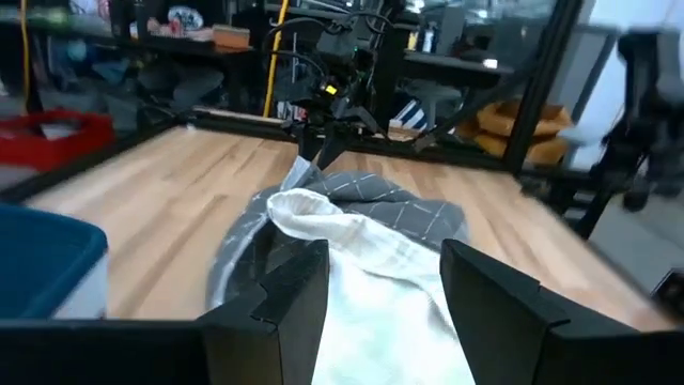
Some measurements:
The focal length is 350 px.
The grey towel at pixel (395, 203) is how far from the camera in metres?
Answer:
0.409 metres.
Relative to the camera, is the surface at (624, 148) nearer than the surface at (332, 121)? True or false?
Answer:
False.
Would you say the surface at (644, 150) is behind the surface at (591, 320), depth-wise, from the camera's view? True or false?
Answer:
True.
